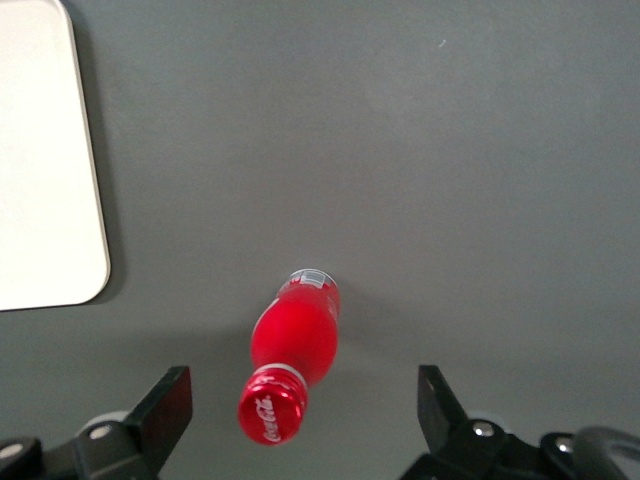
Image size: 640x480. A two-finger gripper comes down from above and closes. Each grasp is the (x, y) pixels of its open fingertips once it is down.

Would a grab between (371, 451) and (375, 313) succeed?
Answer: No

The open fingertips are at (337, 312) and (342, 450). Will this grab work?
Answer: No

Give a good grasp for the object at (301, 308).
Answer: [[250, 312], [345, 416]]

